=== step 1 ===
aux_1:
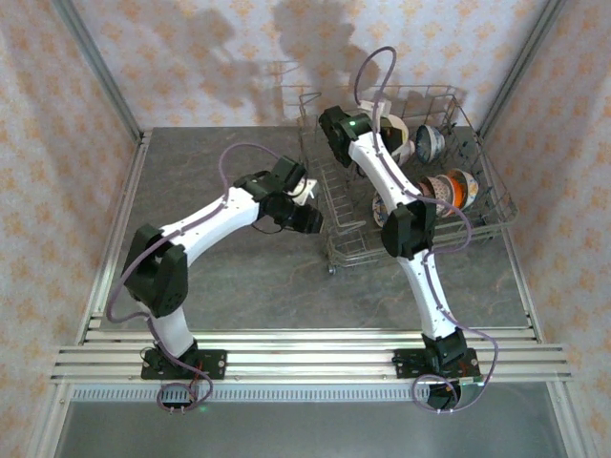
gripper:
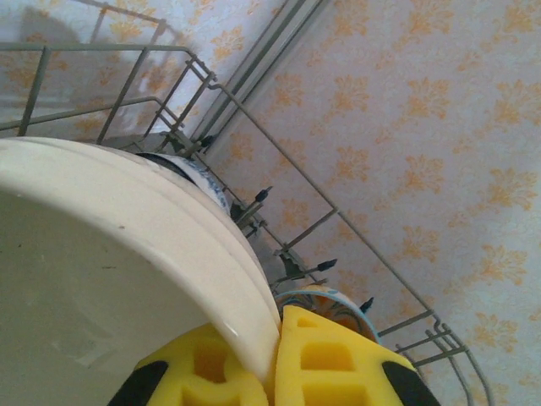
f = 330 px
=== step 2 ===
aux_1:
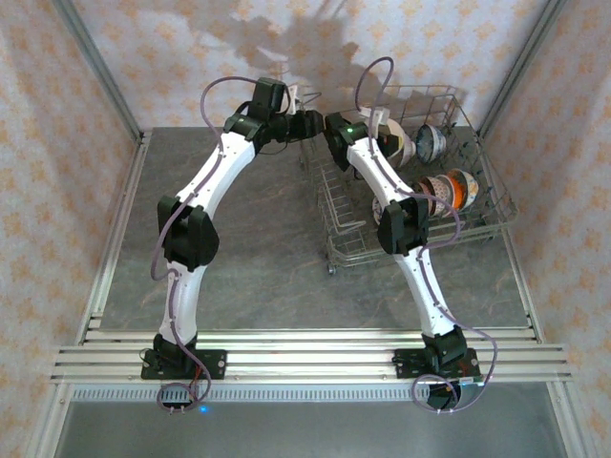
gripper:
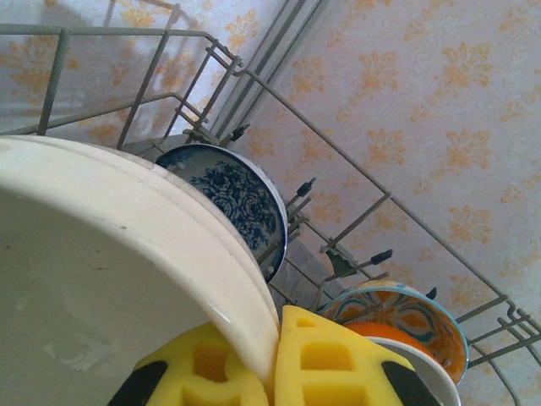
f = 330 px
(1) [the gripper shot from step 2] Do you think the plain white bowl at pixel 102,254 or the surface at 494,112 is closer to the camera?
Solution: The plain white bowl at pixel 102,254
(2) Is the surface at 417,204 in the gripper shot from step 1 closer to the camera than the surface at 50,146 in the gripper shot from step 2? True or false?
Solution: False
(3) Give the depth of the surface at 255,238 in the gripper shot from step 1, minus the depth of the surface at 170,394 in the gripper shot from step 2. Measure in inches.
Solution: 17.0 inches
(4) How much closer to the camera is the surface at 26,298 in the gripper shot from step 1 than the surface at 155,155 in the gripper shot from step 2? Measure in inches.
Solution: 11.8 inches
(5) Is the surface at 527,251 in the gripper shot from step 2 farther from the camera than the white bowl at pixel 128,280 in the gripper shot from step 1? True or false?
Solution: True
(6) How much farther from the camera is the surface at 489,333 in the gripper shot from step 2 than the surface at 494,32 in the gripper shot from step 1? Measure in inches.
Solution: 2.8 inches
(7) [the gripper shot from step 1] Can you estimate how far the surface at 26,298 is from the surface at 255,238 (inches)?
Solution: About 15.2 inches
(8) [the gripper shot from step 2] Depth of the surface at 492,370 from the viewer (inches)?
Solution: About 17.4 inches
